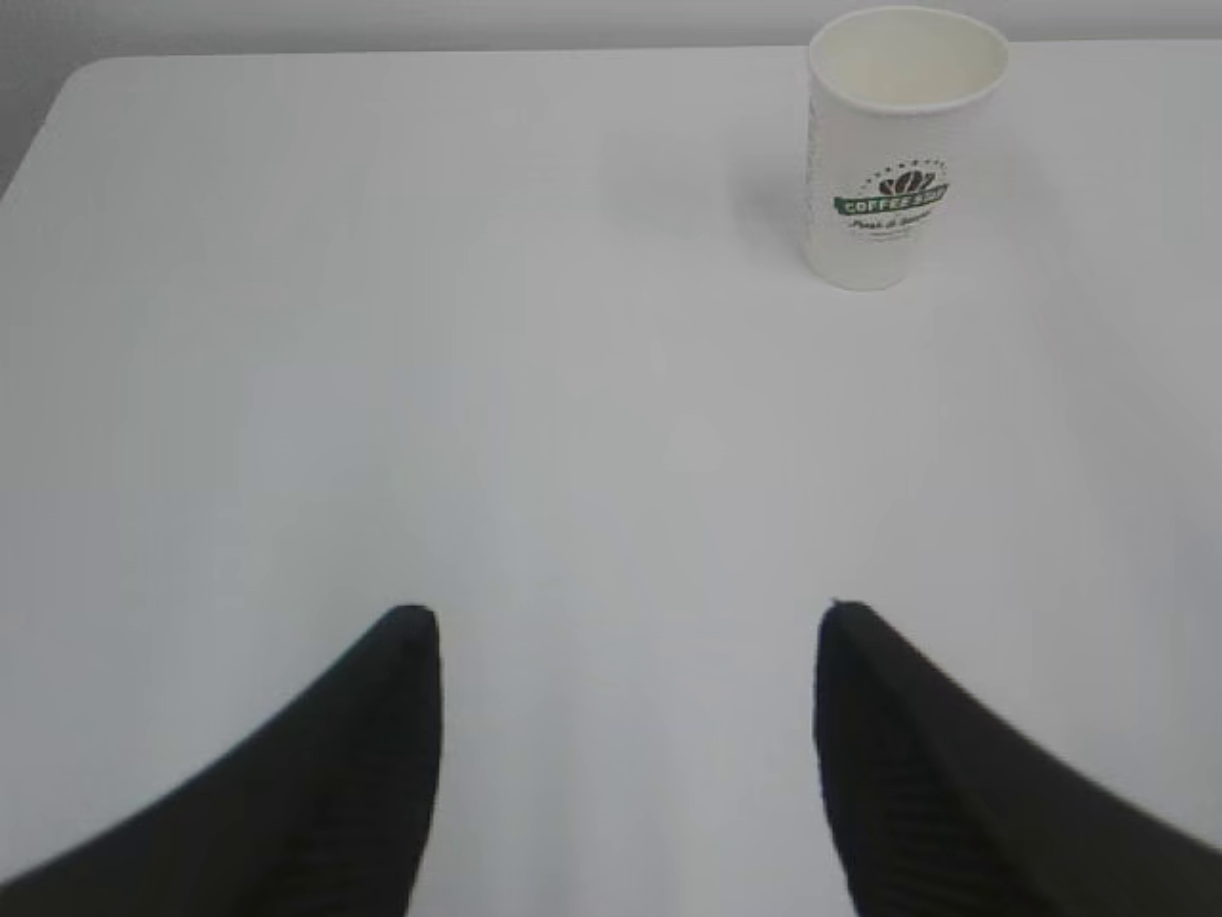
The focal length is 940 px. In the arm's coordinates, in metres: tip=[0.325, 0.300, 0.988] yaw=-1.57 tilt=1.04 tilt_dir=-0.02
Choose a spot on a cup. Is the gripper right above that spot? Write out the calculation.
Cup: at (904, 144)
Spot straight below the gripper: below the picture
Gap right in the picture: about 0.127 m
Gap up in the picture: about 0.309 m
Picture right, in the arm's axes = (cos(yaw), sin(yaw)) = (cos(-1.57), sin(-1.57)) = (0.001, -1.000)
Picture up, in the arm's axes = (-sin(yaw), cos(yaw)) = (1.000, 0.001)
Move = gap right * picture right + gap up * picture up = 0.127 * (0.001, -1.000) + 0.309 * (1.000, 0.001) = (0.309, -0.127) m
Target = tip + move = (0.325, 0.300) + (0.309, -0.127) = (0.634, 0.173) m
Length of the move = sqrt(0.309^2 + (-0.127)^2) = 0.334 m
Lined up (within 0.02 m)? 0.334 >= 0.02, so no
